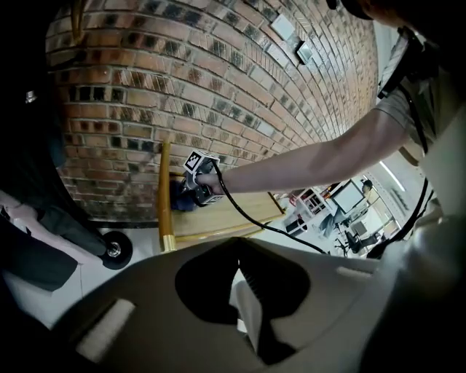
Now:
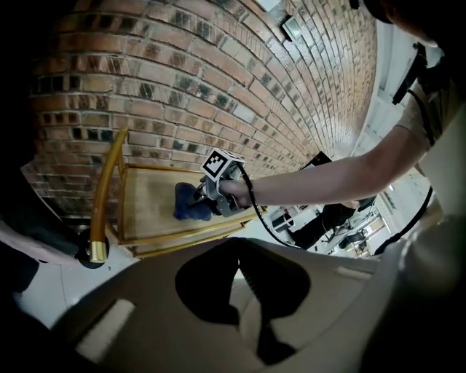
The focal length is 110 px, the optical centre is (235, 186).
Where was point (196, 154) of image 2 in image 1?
[224, 164]
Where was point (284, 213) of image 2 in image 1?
[297, 218]
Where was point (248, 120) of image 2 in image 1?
[268, 134]
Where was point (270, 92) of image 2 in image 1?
[287, 110]
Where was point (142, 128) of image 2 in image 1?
[182, 141]
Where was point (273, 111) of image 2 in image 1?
[289, 126]
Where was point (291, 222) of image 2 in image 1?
[305, 227]
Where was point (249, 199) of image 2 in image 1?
moved
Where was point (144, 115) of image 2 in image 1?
[185, 130]
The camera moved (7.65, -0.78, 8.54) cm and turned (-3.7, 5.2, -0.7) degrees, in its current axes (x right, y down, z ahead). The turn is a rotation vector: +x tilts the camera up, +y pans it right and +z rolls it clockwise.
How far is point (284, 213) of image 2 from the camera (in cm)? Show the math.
In image 1: (297, 218)
Lens distortion: too large to triangulate
Estimated depth ~ 164.5 cm
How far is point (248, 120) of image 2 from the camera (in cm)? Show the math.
In image 1: (268, 134)
Lens distortion: too large to triangulate
Estimated depth ~ 48.3 cm
